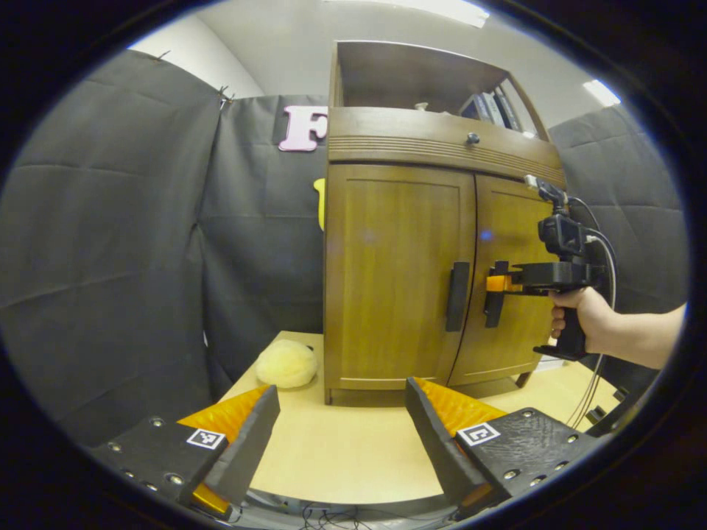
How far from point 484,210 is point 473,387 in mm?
598

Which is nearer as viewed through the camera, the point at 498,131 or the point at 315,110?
the point at 498,131

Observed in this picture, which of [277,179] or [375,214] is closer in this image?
[375,214]

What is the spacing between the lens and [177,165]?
66.1 centimetres

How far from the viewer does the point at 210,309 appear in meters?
0.906

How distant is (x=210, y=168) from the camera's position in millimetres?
855

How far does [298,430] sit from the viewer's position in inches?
17.21

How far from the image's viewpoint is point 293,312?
3.266 feet

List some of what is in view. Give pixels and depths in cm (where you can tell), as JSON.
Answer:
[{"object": "shoe cabinet", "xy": [426, 272], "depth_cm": 44.7}, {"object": "table", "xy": [338, 449]}]

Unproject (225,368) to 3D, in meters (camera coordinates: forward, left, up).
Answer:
(0.958, 0.638, -0.598)

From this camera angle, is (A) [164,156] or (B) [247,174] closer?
(A) [164,156]

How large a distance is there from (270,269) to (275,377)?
0.540 metres

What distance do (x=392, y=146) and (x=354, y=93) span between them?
668mm

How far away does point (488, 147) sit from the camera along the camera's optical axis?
399 mm

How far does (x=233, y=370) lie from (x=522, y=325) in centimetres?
122.6

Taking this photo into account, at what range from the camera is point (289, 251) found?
963 mm

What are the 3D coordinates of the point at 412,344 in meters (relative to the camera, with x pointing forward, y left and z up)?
(0.475, -0.129, -0.194)

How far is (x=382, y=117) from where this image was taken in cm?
40.2
